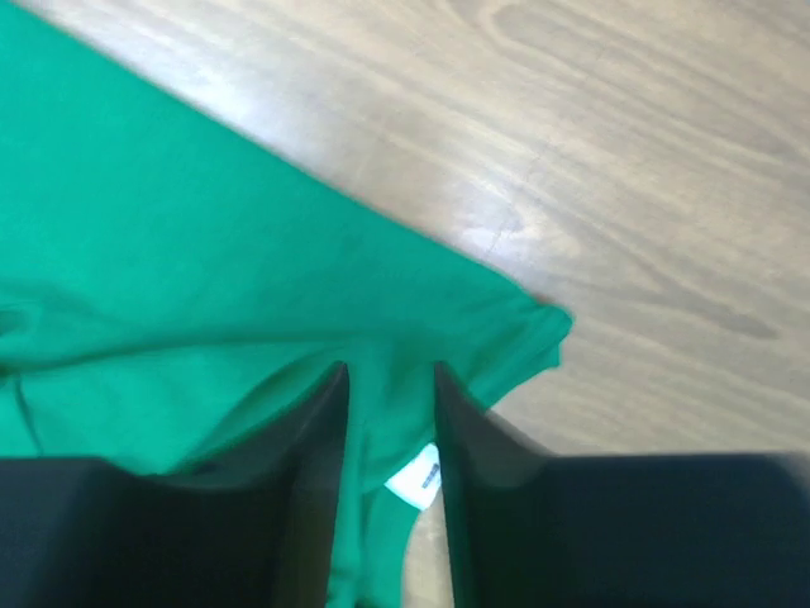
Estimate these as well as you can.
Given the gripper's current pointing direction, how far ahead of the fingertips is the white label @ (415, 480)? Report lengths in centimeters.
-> 1.2cm
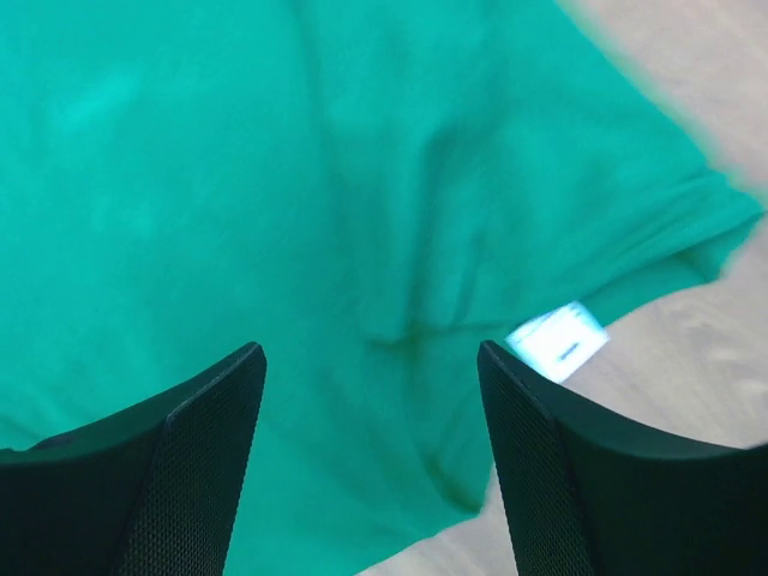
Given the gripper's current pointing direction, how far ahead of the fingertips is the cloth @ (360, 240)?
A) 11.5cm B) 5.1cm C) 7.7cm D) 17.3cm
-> C)
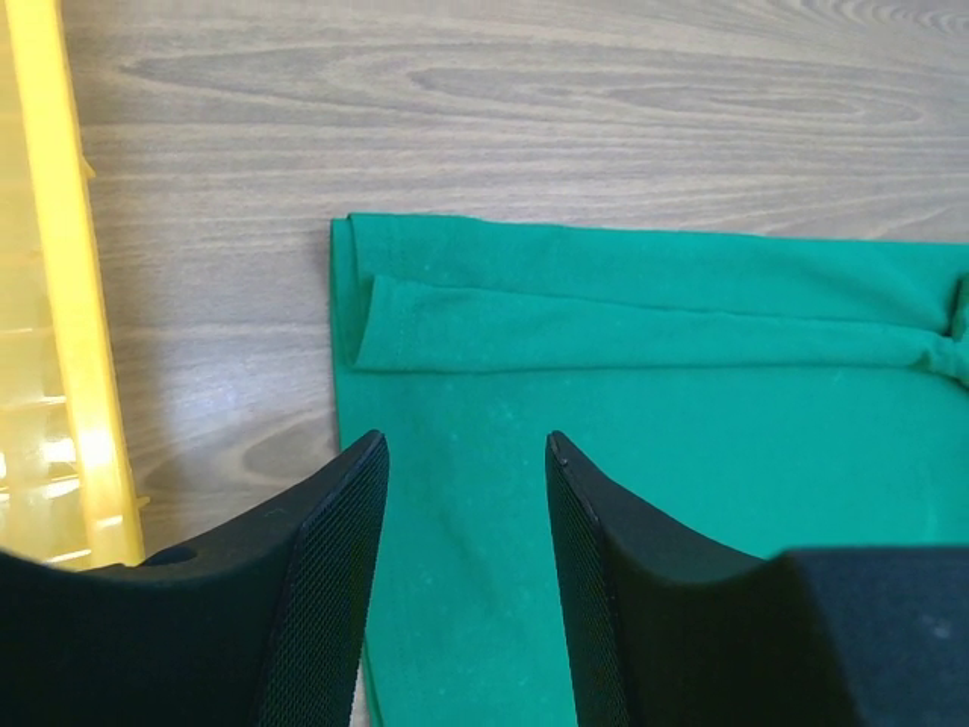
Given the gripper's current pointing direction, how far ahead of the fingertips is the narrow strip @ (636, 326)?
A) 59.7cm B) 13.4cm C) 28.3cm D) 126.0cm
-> B)
